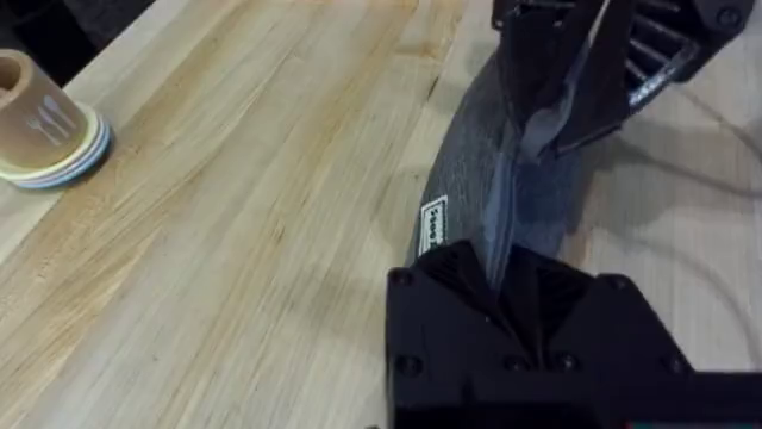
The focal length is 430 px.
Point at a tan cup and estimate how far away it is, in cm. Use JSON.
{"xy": [43, 120], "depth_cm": 29.3}
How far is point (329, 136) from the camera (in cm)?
33.4
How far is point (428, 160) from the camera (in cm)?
31.4
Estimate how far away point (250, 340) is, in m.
0.252
